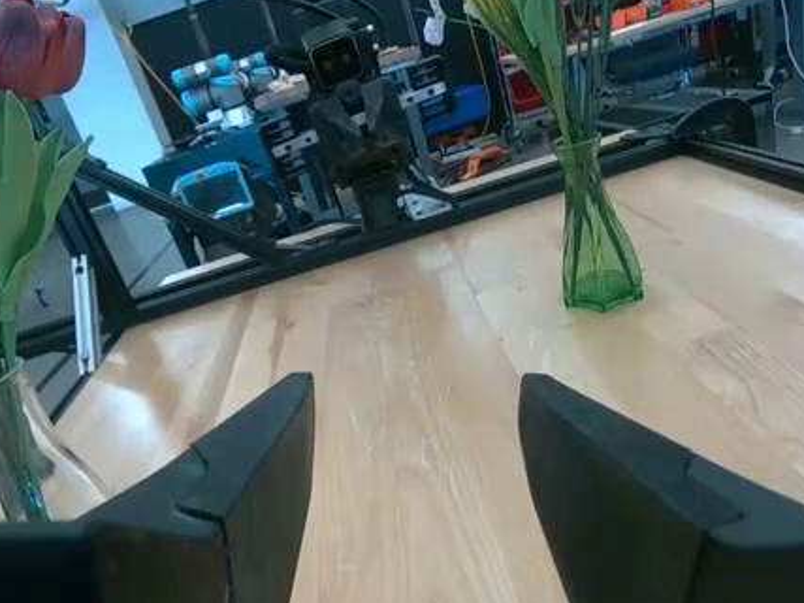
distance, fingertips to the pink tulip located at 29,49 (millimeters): 289
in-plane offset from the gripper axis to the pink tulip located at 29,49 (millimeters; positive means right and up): -175, +63
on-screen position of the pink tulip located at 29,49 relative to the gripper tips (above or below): above
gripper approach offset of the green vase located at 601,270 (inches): 13.6
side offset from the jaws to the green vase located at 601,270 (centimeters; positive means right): +17.0
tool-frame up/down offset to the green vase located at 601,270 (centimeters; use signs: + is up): -9.1
